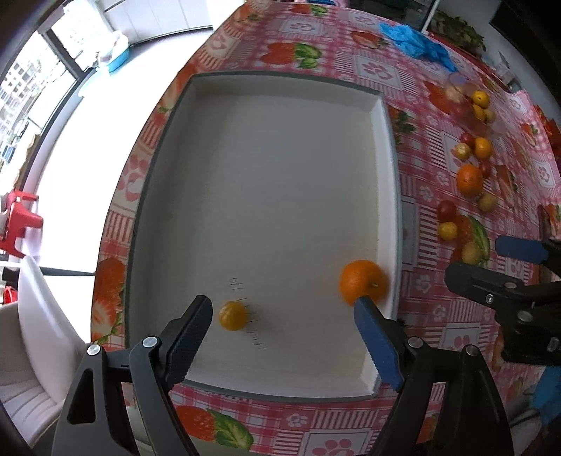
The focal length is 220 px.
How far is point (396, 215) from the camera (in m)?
0.160
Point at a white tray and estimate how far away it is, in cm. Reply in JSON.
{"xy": [271, 179], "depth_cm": 19.2}
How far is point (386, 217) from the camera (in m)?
0.176
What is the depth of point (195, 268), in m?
0.177
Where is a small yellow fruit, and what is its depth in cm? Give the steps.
Position in the image: (232, 315)
Edges: (218, 316), (247, 316)
Apparent size = 247 - 218 = 29 px
Real size: about 2.2 cm
Distance from the camera = focal length * real size / apparent size = 220 * 2.2 / 29 = 16.7 cm
